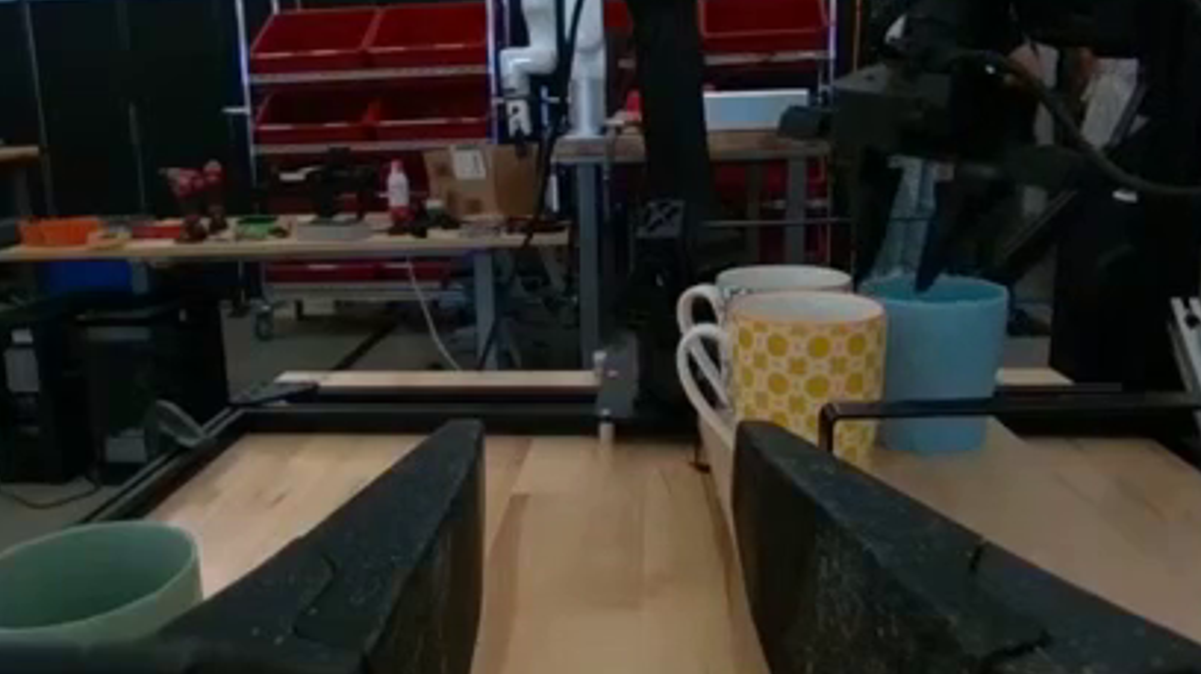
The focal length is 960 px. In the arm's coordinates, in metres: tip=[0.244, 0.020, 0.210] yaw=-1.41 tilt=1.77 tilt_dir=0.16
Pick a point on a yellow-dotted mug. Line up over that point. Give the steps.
Yellow-dotted mug: at (805, 369)
Where the gripper would land: below the image
Error right in the image ≈ 0.128 m
Error up in the image ≈ 0.397 m
Image right, in the arm's axes = (cos(yaw), sin(yaw)) = (cos(-1.41), sin(-1.41)) = (0.160, -0.987)
Image up, in the arm's axes = (-sin(yaw), cos(yaw)) = (0.987, 0.160)
Move = error right * image right + error up * image up = 0.128 * (0.160, -0.987) + 0.397 * (0.987, 0.160) = (0.412, -0.063) m
New position = tip + move = (0.244, 0.020) + (0.412, -0.063) = (0.656, -0.043) m
Distance to move = sqrt(0.412^2 + (-0.063)^2) = 0.417 m
Already lined up (within 0.02 m)? 0.417 >= 0.02, so no
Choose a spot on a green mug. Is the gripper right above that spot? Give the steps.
Green mug: at (78, 584)
Where the gripper would land: below the image
Error right in the image ≈ -0.206 m
Error up in the image ≈ 0.264 m
Image right, in the arm's axes = (cos(yaw), sin(yaw)) = (cos(-1.41), sin(-1.41)) = (0.160, -0.987)
Image up, in the arm's axes = (-sin(yaw), cos(yaw)) = (0.987, 0.160)
Move = error right * image right + error up * image up = -0.206 * (0.160, -0.987) + 0.264 * (0.987, 0.160) = (0.228, 0.246) m
New position = tip + move = (0.244, 0.020) + (0.228, 0.246) = (0.472, 0.266) m
Distance to move = sqrt(0.228^2 + 0.246^2) = 0.335 m
Lined up (within 0.02 m)? 0.335 >= 0.02, so no
